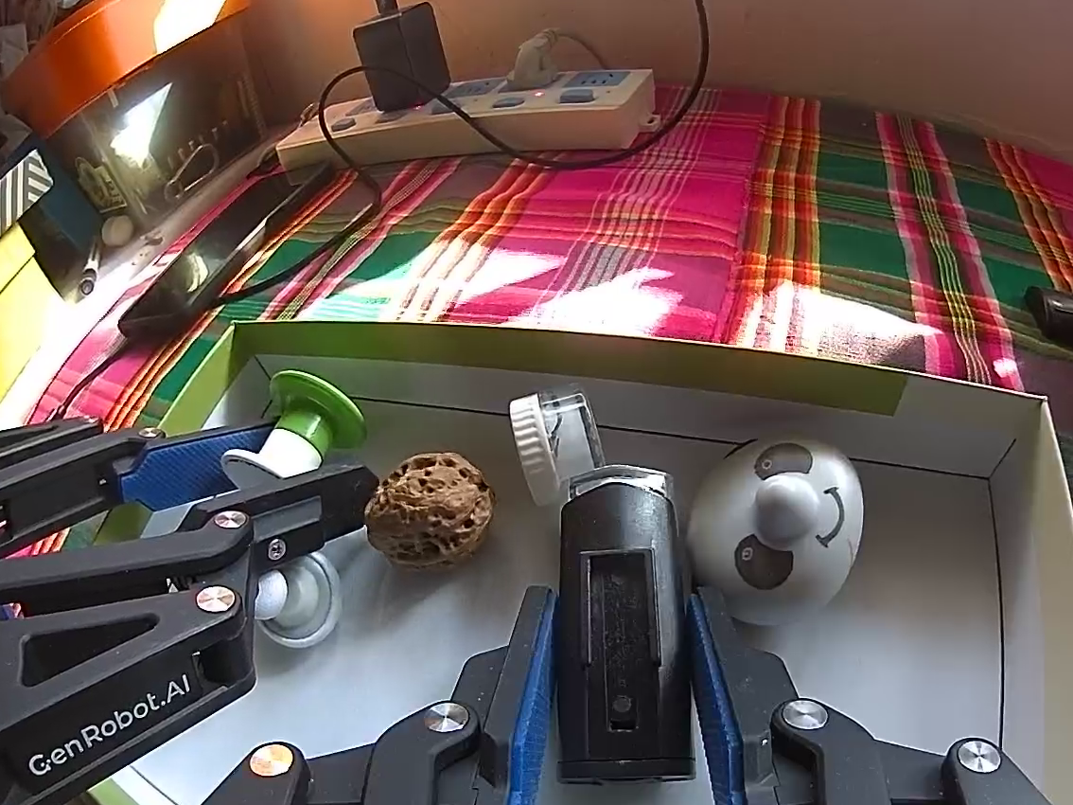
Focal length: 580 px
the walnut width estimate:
2.7 centimeters
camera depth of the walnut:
12.5 centimeters
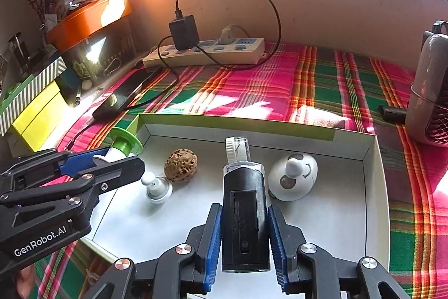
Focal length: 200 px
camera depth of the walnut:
16.4 centimeters
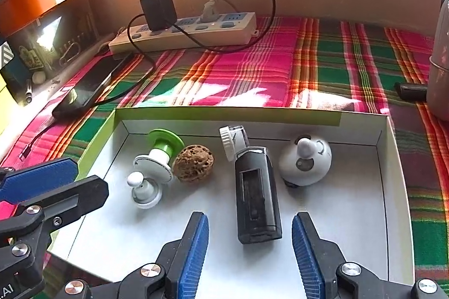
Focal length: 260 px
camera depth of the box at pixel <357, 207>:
17.2 centimeters
